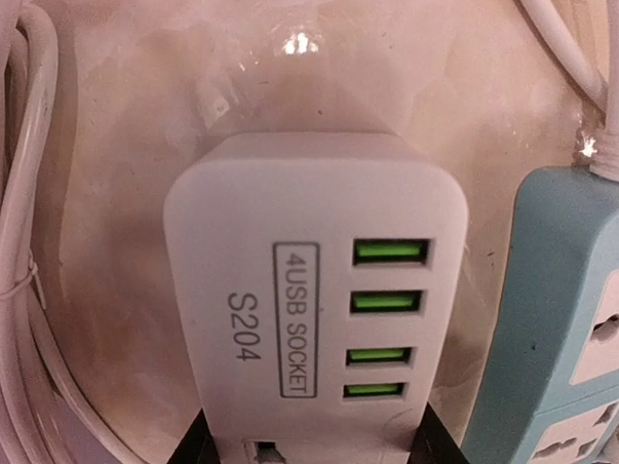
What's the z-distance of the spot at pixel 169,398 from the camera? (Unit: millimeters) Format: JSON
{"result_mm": 112}
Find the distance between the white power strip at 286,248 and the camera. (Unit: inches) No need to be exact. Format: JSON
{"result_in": 2}
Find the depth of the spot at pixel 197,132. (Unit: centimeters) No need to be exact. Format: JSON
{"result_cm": 8}
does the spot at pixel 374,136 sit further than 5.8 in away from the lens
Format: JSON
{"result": false}
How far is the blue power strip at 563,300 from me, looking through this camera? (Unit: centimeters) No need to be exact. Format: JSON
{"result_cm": 7}
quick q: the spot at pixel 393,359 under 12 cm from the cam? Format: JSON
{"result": true}
